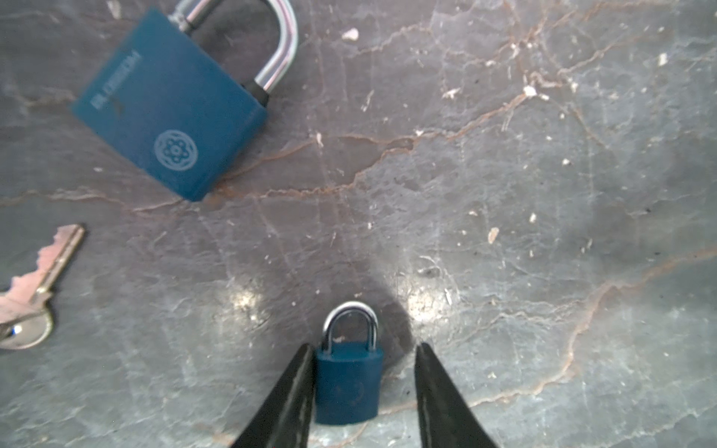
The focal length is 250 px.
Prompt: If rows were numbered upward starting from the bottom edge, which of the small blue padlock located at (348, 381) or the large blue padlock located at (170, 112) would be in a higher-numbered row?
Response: the large blue padlock

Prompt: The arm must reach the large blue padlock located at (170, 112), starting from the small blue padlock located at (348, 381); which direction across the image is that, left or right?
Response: left

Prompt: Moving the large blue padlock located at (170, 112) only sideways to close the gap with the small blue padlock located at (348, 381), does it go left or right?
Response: right

